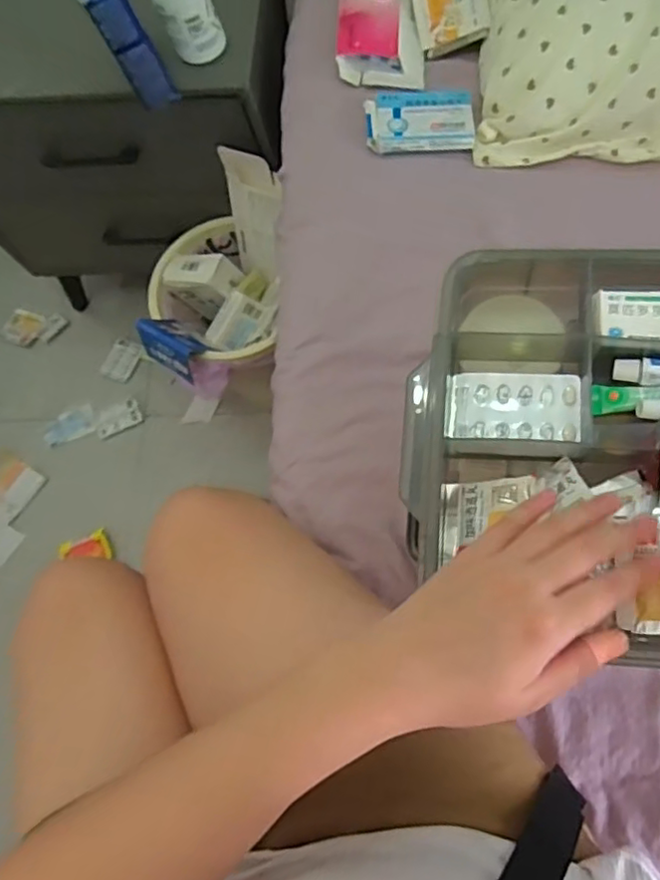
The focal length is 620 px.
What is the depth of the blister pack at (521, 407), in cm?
41.7
